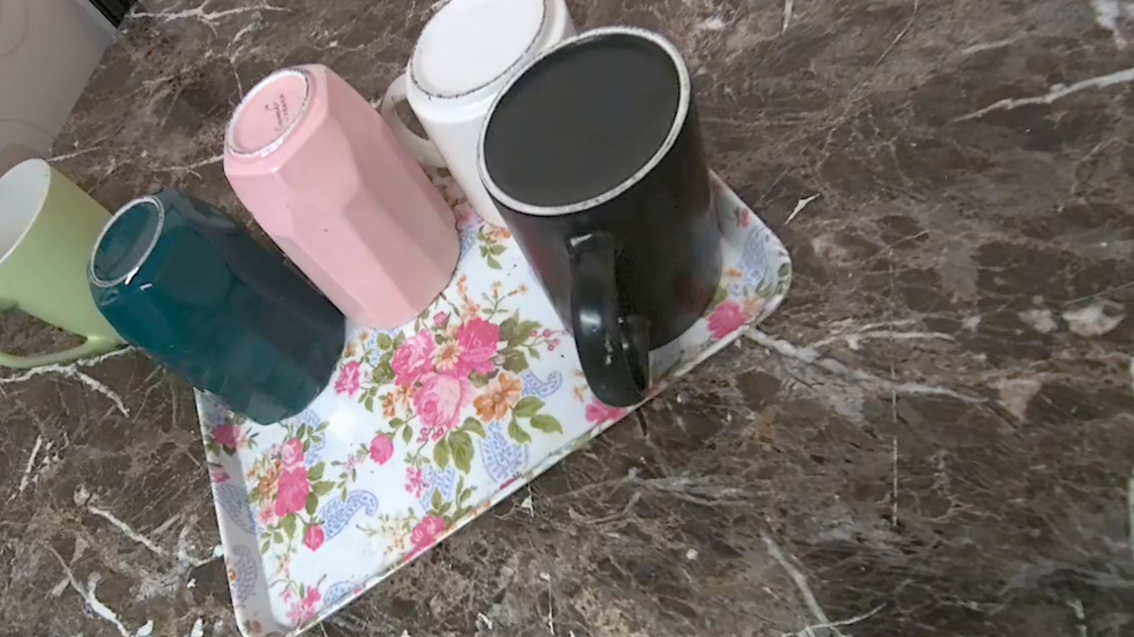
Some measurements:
Compare the black mug at pixel [593, 166] with the floral tray: which one is closer to the camera?
(a) the floral tray
(b) the black mug
=> b
What distance separates the pink mug at pixel [329, 183] from the camera?
(a) 11 cm
(b) 29 cm
(c) 18 cm
(d) 48 cm
=> b
How wide must the gripper open to fit around the pink mug at pixel [329, 183]?
(a) 5 cm
(b) 7 cm
=> b
How far does the camera sit from the cream mug at pixel [501, 22]?
(a) 30 cm
(b) 15 cm
=> a
